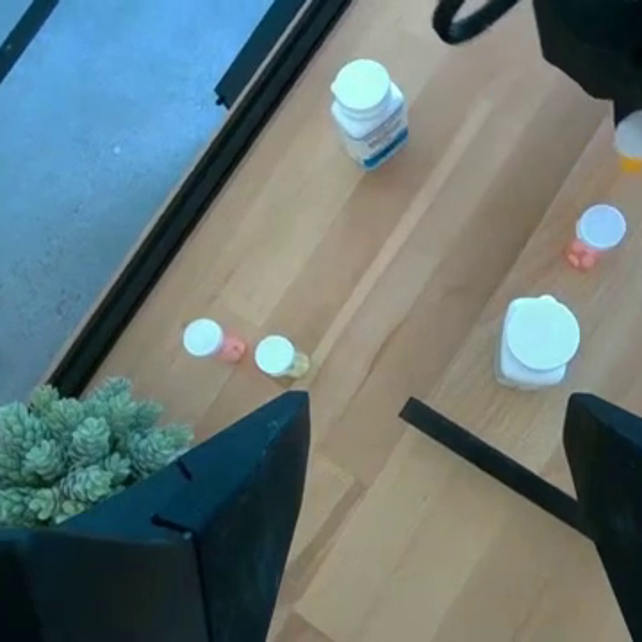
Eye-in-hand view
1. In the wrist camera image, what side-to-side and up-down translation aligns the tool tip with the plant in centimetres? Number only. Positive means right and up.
[-19.0, -12.5]
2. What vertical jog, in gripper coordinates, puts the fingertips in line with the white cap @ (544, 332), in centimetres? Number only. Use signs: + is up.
-5.4
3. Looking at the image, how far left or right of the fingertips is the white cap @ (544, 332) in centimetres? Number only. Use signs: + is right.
+7.6
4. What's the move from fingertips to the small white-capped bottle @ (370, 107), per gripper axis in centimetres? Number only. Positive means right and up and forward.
[-2.2, +6.2, +33.4]
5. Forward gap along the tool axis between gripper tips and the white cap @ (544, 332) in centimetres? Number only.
19.7
